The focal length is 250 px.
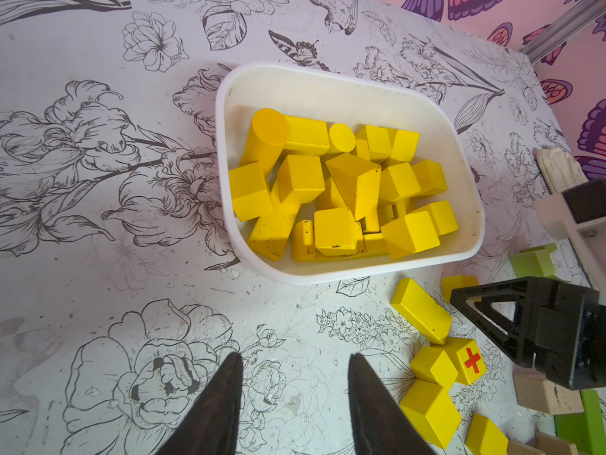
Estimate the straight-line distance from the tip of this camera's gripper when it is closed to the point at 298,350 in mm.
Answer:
125

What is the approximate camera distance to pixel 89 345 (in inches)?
6.37

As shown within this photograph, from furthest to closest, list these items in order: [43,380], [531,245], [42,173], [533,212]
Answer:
1. [533,212]
2. [531,245]
3. [42,173]
4. [43,380]

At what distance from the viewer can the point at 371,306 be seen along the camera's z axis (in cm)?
25.1

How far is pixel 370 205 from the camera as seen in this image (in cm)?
23.0

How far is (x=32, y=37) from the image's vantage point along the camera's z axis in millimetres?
197

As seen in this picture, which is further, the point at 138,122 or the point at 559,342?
the point at 138,122

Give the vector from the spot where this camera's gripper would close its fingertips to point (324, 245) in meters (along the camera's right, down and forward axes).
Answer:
(0.019, -0.036, 0.106)

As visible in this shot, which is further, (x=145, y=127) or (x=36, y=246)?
(x=145, y=127)

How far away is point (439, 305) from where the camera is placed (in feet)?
0.933

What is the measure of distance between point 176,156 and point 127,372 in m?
0.155

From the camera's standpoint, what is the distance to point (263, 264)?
15.3cm

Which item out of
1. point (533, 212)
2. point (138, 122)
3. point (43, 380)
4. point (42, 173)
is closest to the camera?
point (43, 380)

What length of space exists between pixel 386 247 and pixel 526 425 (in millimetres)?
253

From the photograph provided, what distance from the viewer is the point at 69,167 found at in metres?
0.183

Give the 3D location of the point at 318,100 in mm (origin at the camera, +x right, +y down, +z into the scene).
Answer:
(14, -112, 237)

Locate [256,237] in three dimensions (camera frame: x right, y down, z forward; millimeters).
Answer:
(-38, 7, 206)

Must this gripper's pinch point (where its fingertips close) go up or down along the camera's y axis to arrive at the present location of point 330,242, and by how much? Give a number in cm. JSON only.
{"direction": "up", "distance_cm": 3.8}

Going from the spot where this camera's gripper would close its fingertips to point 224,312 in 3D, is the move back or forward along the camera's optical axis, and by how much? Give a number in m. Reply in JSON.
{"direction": "forward", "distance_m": 0.102}

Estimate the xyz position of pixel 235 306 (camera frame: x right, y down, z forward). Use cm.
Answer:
(-5.4, 5.8, 20.2)

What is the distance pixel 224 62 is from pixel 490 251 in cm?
39.1

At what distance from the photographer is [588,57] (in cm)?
54.4

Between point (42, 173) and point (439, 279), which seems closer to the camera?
point (42, 173)

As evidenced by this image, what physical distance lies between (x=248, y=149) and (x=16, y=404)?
0.203 meters

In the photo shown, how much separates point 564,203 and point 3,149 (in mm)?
428

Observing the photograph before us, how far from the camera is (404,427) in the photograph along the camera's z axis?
62 millimetres

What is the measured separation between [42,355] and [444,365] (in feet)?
0.983
